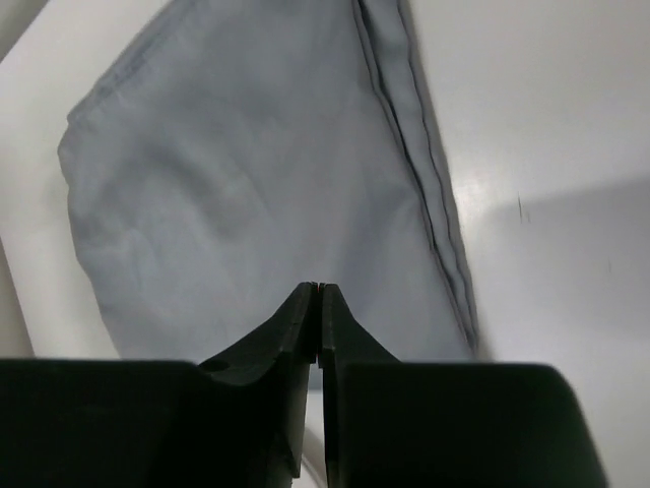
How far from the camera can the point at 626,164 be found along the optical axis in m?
0.202

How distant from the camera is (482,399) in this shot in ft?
0.103

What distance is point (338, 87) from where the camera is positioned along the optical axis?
0.281m

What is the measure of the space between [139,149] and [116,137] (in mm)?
46

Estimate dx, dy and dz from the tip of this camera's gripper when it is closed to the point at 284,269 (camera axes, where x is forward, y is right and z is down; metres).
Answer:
(0.191, -0.036, 0.005)

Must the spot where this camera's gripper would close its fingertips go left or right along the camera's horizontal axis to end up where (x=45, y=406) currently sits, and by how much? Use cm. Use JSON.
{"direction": "left", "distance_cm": 1.7}

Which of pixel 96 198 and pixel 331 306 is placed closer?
pixel 331 306

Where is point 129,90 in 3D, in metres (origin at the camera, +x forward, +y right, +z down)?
(0.415, -0.215, -0.157)

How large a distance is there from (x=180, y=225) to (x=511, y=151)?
0.316m

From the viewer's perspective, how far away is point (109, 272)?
517mm

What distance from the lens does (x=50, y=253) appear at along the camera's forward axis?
61.2cm

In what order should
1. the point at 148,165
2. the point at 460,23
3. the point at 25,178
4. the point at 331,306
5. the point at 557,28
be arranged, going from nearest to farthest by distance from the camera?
1. the point at 331,306
2. the point at 557,28
3. the point at 460,23
4. the point at 148,165
5. the point at 25,178

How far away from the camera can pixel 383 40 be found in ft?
0.844

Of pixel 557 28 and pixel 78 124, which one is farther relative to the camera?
pixel 78 124

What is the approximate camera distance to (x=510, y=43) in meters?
0.221

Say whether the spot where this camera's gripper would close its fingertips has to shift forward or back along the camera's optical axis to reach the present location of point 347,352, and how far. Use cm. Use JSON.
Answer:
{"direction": "back", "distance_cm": 6.6}

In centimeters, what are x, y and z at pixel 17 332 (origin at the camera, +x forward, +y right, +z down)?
(73.7, -59.2, 17.2)

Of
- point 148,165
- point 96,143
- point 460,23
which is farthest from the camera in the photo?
point 96,143

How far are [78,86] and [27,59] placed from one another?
136 mm

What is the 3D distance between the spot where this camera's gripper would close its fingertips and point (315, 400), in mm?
106

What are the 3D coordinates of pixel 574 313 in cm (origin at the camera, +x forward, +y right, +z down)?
(22.8, 13.8, 4.2)

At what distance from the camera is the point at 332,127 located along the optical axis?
0.948ft

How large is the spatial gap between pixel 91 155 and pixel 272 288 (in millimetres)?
309

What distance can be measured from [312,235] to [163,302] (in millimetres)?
239

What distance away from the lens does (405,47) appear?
250 mm

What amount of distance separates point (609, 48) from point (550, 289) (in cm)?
13.0
